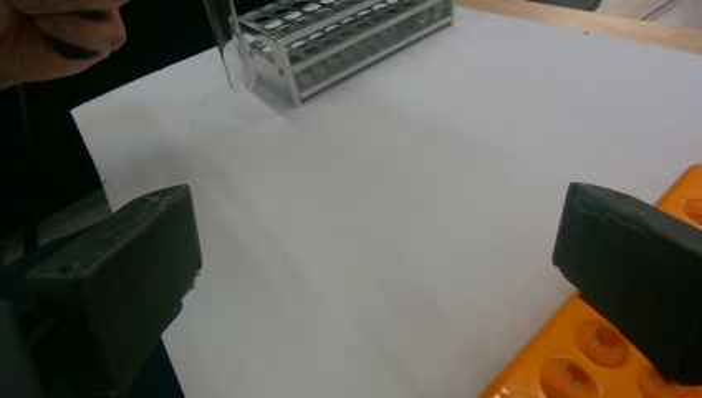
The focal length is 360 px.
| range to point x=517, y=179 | 26.4 centimetres |
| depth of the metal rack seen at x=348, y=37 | 38.4 centimetres |
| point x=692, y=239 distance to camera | 6.1 centimetres |
